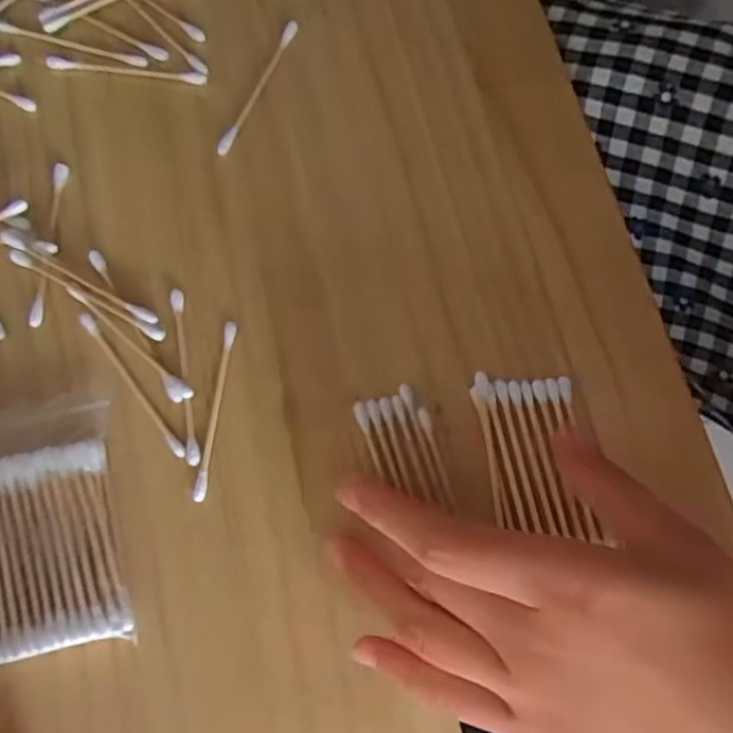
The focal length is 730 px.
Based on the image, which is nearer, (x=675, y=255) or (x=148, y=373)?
(x=148, y=373)

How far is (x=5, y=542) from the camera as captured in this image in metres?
0.268

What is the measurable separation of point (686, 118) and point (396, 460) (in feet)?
0.666

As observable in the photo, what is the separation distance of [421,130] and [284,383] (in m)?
0.134

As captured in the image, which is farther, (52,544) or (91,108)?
(91,108)

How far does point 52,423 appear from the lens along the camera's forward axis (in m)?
0.288

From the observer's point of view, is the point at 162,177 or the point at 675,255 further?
the point at 675,255

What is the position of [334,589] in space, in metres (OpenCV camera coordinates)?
(-0.012, 0.085, 0.278)

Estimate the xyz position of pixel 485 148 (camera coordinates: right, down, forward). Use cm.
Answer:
(5.4, -9.8, 32.8)

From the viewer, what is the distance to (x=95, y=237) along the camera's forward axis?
30.8cm

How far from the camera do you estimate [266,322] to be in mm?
305

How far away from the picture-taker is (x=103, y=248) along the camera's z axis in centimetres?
30.6

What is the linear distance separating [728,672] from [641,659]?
2.3 centimetres

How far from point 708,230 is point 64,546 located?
1.020ft

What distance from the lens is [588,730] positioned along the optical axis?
0.703 ft

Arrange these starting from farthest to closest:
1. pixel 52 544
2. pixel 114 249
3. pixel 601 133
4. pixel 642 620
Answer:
pixel 601 133 → pixel 114 249 → pixel 52 544 → pixel 642 620

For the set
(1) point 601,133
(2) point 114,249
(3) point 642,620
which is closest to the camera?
(3) point 642,620

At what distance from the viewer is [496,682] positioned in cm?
22.8

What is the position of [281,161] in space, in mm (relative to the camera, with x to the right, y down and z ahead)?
(-37, -90, 324)

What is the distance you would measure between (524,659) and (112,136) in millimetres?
269

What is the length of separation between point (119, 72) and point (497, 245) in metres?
0.186

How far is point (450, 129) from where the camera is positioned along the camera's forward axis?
334 millimetres

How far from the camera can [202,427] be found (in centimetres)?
28.8
